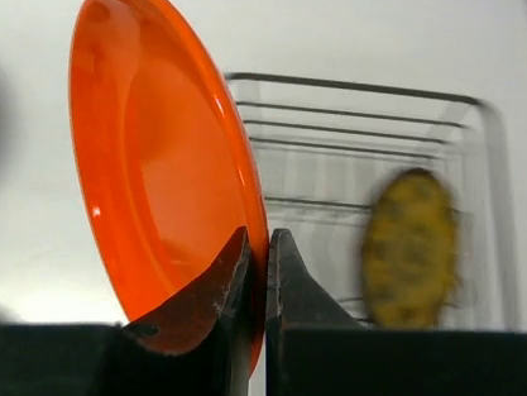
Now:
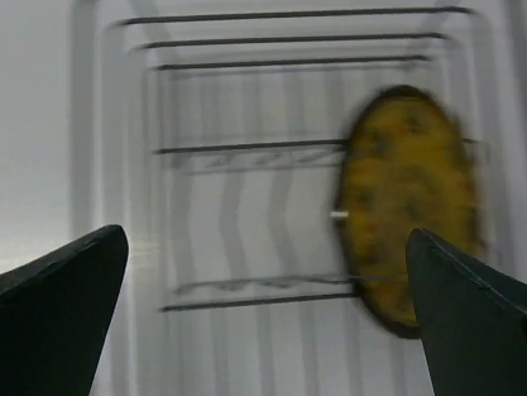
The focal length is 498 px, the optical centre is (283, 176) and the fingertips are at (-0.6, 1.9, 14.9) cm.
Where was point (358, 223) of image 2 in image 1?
[375, 267]
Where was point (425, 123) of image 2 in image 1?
[428, 197]
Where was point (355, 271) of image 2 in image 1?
[370, 302]
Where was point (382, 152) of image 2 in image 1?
[395, 218]
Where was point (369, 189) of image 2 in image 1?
[384, 243]
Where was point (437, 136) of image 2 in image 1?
[435, 203]
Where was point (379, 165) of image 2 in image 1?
[393, 227]
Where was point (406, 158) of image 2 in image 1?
[414, 220]
